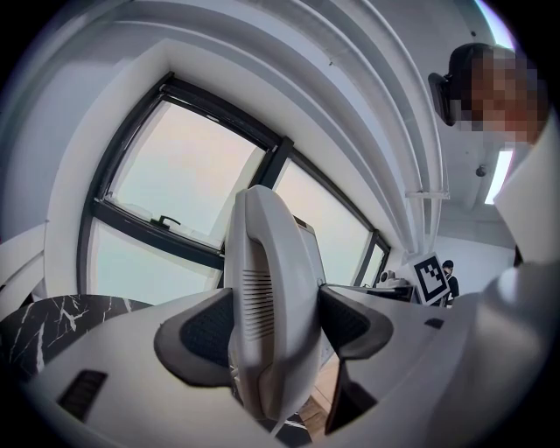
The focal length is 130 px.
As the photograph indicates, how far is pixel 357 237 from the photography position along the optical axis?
1466 millimetres

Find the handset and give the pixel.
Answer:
(267,306)

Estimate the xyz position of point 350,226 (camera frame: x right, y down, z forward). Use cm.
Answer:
(81.5, 2.0, 136.7)

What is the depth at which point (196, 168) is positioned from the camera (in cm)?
65.7

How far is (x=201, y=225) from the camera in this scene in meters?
0.714

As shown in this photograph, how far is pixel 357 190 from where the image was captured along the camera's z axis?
1.010 meters

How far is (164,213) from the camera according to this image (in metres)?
0.610

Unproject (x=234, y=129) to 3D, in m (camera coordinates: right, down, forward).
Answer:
(-0.251, -0.564, 0.662)

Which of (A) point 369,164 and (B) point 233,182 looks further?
(A) point 369,164

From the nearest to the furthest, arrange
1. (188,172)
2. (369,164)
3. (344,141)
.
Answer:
(188,172) < (344,141) < (369,164)

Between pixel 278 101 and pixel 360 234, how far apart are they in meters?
1.587

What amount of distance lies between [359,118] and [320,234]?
93.8cm

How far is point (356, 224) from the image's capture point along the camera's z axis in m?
1.425

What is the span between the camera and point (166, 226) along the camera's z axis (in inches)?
24.01

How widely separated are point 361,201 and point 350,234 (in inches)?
16.14

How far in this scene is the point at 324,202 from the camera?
114.3 cm

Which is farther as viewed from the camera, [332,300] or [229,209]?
[229,209]

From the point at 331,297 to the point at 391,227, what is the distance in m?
1.781
